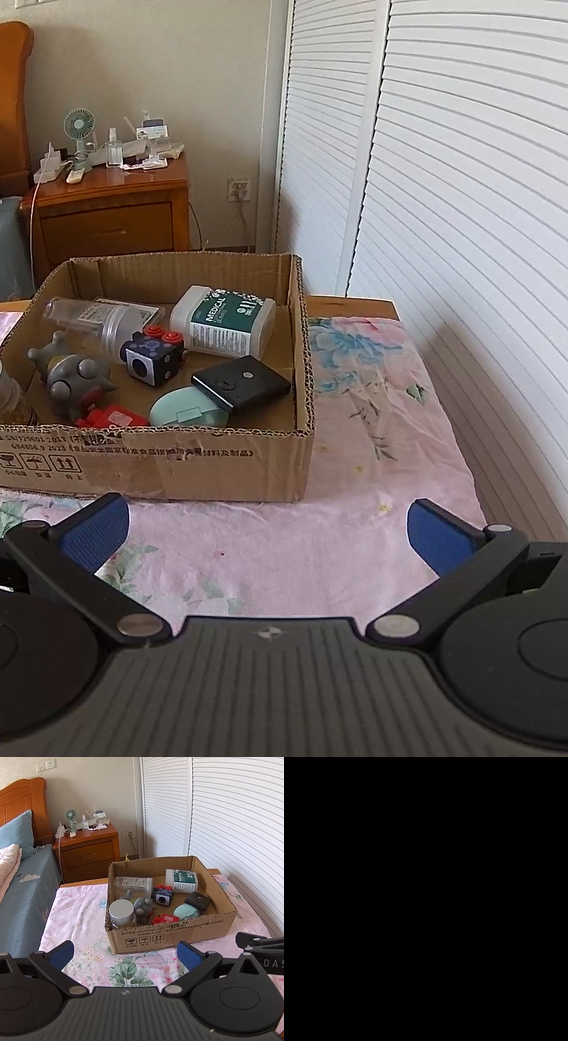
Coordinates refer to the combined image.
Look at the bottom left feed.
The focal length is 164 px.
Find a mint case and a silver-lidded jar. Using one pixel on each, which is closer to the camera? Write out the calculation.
Mint case: at (186, 912), depth ≈ 32.6 cm
Silver-lidded jar: at (122, 911), depth ≈ 25.7 cm
Depths: 25.7 < 32.6
Closer: silver-lidded jar
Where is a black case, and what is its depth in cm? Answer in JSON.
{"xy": [197, 901], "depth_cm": 33.9}
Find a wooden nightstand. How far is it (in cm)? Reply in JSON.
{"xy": [88, 848], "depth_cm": 110.9}
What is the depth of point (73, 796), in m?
1.125
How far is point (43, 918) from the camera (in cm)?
68.2
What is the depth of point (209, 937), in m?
0.298
